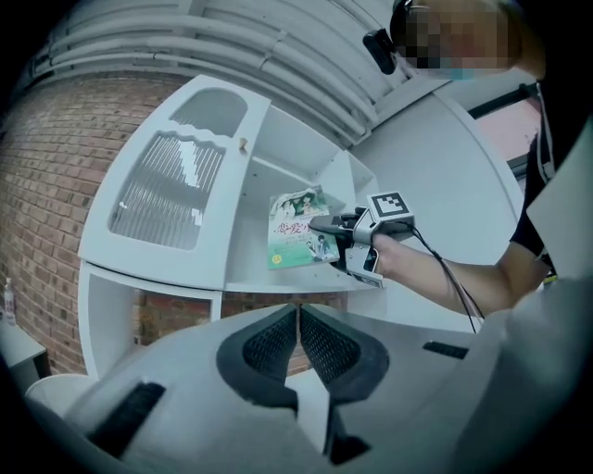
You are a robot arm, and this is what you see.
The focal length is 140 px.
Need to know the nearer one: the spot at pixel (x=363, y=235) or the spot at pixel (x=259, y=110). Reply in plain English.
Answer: Closer: the spot at pixel (x=363, y=235)
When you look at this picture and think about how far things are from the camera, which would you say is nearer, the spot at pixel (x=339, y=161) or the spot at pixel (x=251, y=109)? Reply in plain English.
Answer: The spot at pixel (x=251, y=109) is the nearer one.
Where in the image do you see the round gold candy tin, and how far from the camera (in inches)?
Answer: I can't tell, because I don't see any round gold candy tin.
